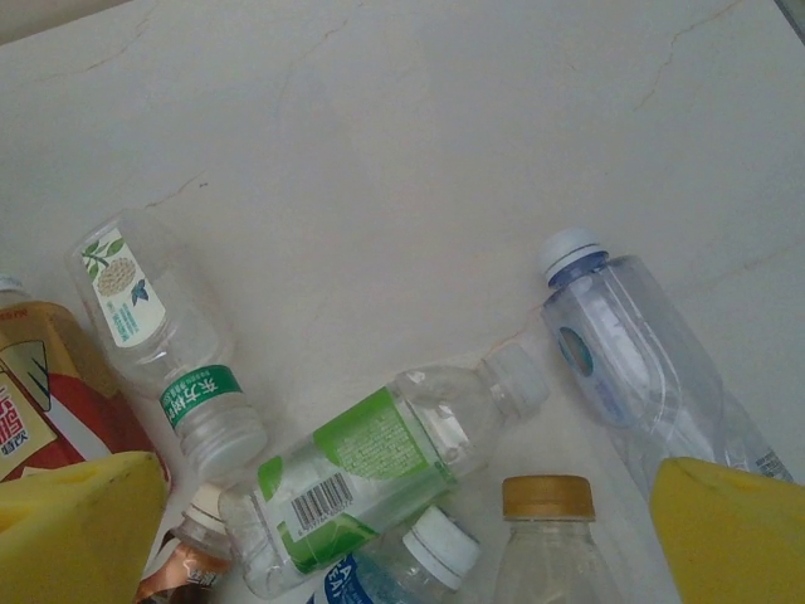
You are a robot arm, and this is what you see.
Trimming the picture from its right side, which would disappear sooner: the gold cap at (557, 497) or the white-cap bottle at (415, 569)? the gold cap
To push the gold cap at (557, 497) away from the white-cap bottle at (415, 569), which side of the gold cap at (557, 497) does my hand go on, left or right, from the camera's view? left
